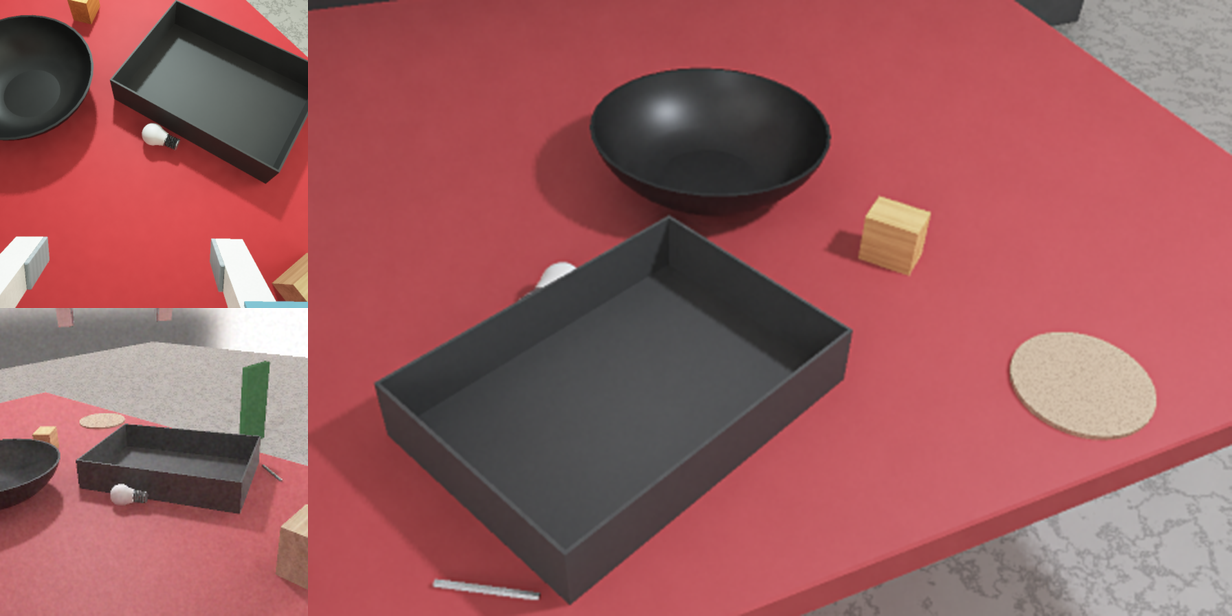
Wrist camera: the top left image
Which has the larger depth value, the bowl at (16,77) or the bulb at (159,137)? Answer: bowl
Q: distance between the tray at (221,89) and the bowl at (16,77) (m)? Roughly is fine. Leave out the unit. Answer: 0.30
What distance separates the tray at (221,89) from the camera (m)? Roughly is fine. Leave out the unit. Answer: 0.43
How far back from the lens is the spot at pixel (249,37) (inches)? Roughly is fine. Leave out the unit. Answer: 16
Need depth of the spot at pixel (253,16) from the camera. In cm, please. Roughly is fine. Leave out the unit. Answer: 49
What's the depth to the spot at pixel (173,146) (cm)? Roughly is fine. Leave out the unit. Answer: 38
